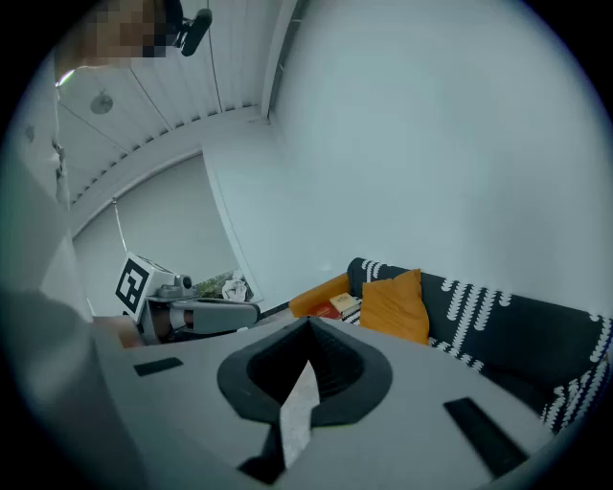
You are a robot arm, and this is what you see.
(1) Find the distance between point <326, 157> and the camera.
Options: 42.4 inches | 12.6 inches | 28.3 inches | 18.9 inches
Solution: 42.4 inches
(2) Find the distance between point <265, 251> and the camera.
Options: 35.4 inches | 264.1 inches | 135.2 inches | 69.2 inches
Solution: 69.2 inches
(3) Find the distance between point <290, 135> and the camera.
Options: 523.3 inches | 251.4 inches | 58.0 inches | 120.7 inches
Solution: 58.0 inches
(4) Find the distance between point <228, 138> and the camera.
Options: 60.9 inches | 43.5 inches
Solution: 60.9 inches
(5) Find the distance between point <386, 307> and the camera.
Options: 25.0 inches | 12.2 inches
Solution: 25.0 inches
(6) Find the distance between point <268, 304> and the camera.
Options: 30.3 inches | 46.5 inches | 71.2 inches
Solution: 71.2 inches
